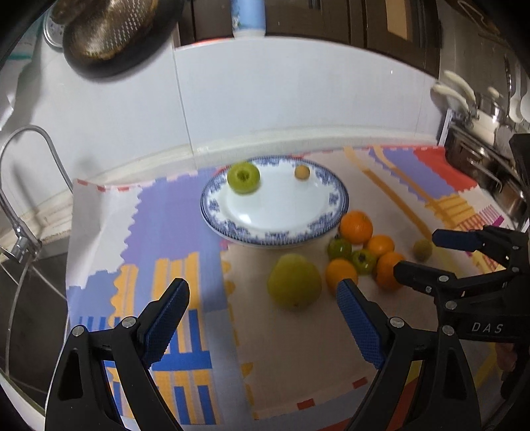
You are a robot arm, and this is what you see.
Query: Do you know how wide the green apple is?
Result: ~49 mm
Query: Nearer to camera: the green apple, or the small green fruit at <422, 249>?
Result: The small green fruit
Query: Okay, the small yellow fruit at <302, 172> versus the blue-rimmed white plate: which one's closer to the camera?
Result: The blue-rimmed white plate
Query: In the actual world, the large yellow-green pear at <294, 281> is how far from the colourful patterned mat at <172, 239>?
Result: ~178 mm
